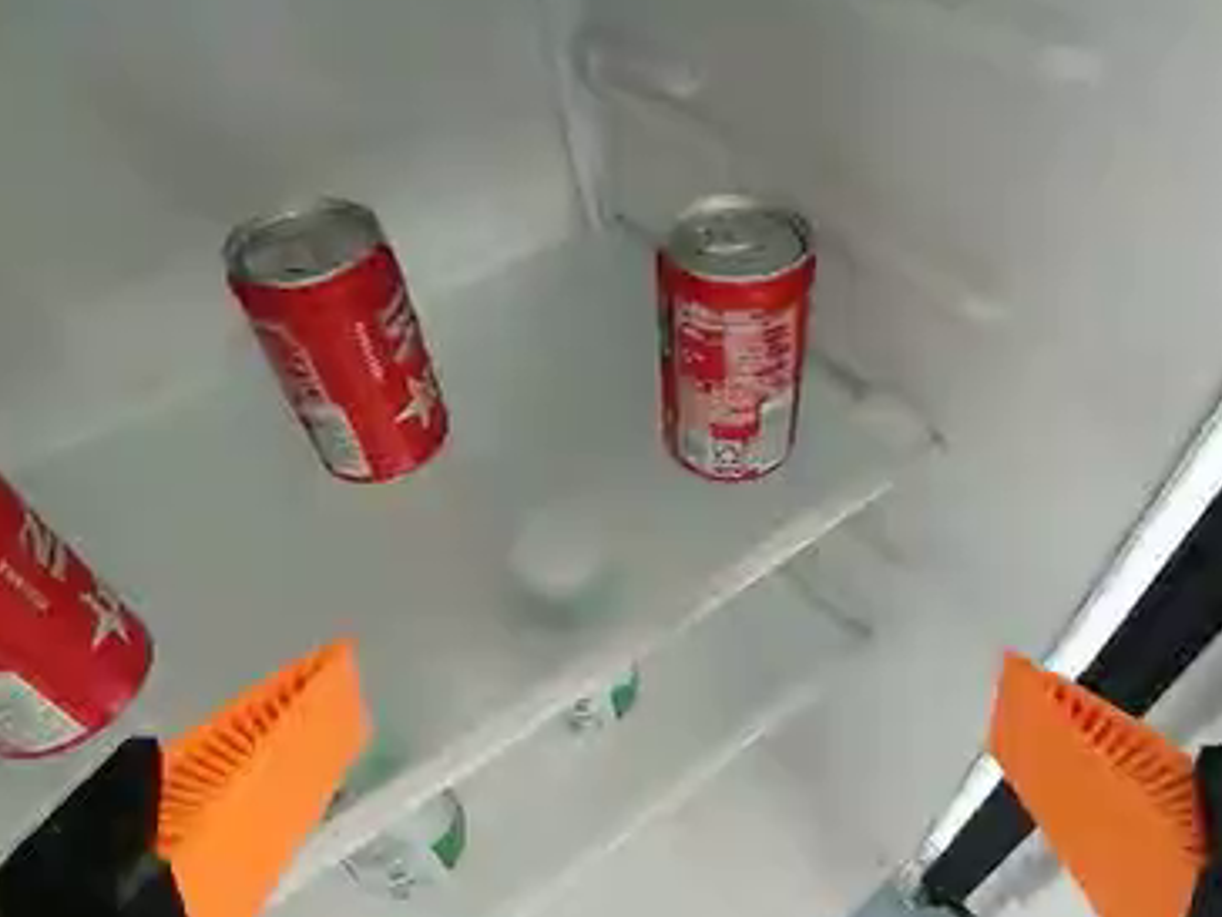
<question>The likeliest red metal can from the shelf, distance?</question>
<answer>12.9 centimetres</answer>
<question>which one closer to camera, the likeliest red metal can or the shelf?</question>
<answer>The likeliest red metal can</answer>
<question>What would the likeliest red metal can measure tip to tip?</question>
<answer>11.1 centimetres</answer>
<question>Any idea how wide the likeliest red metal can is?</question>
<answer>5.4 centimetres</answer>
